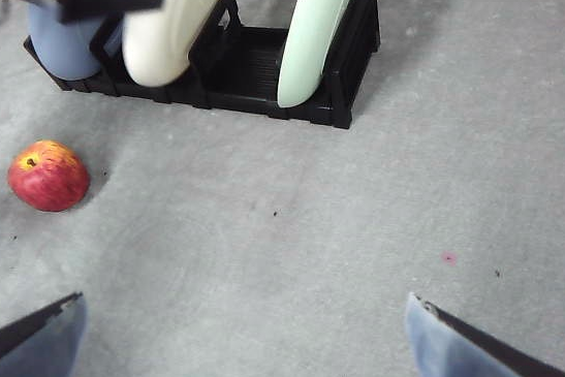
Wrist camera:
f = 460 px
Measured at the fingertips, my distance to the apple is 406 millimeters.
